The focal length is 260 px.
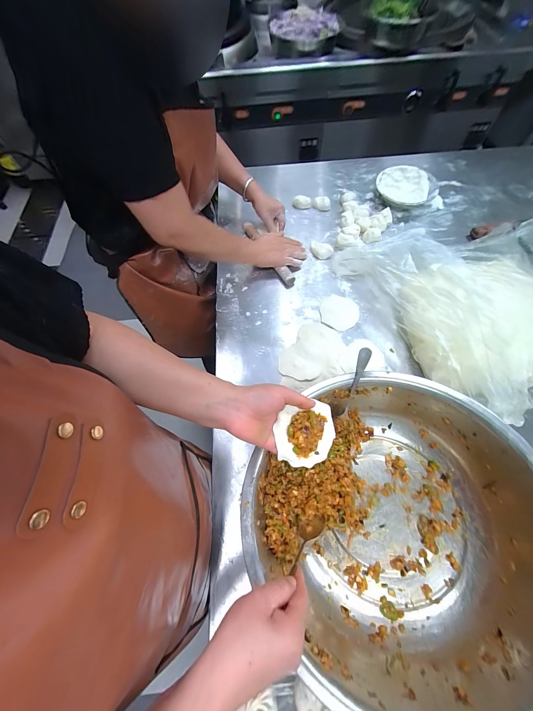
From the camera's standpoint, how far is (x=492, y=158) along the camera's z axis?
864 mm

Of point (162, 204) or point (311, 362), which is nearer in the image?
point (162, 204)

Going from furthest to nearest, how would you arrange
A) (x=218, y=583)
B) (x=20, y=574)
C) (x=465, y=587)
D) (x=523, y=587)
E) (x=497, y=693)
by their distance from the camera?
(x=218, y=583) → (x=465, y=587) → (x=523, y=587) → (x=497, y=693) → (x=20, y=574)

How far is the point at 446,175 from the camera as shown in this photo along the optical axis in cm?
86.1

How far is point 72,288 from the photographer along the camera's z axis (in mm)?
276

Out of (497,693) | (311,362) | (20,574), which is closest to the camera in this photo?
(20,574)

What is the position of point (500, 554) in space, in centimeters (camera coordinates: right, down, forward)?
(30.6, 26.1, 33.7)

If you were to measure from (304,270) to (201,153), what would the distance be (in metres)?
0.340

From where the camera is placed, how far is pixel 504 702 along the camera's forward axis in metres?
0.241

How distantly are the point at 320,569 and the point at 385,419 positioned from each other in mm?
257

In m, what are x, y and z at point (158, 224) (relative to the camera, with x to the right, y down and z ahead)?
(-0.183, -0.221, 0.434)

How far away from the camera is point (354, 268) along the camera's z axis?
65.6 cm

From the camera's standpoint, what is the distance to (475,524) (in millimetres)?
374

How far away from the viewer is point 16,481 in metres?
0.134

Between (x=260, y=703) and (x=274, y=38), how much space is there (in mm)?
2129

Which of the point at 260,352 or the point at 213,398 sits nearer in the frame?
the point at 213,398

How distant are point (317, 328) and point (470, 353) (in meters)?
0.289

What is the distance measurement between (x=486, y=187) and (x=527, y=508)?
945mm

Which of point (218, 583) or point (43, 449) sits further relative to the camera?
point (218, 583)

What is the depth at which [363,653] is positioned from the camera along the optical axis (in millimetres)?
311

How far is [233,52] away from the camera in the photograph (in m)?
1.298

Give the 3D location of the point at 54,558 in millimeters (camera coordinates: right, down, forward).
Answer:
(-119, 114, 145)

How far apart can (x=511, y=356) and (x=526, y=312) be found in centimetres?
10.0
